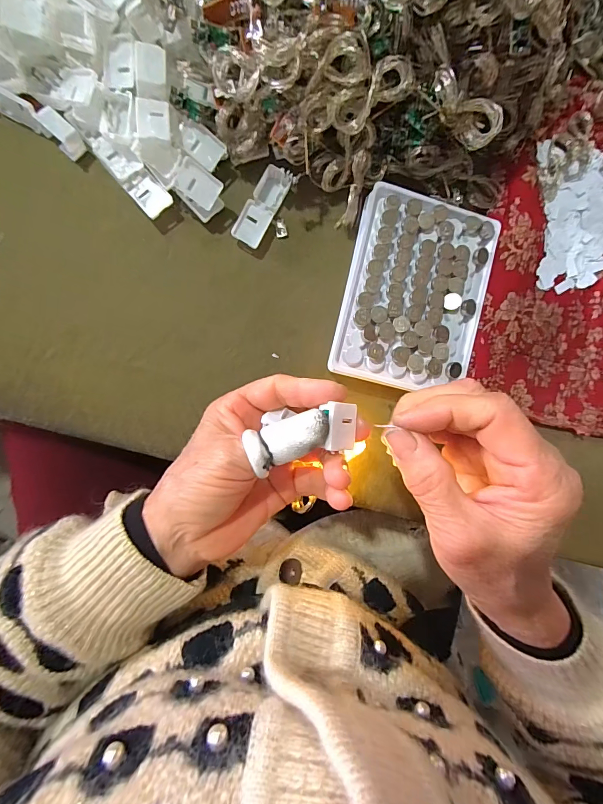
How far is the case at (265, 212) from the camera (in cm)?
25.9
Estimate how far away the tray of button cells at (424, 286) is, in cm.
26.1
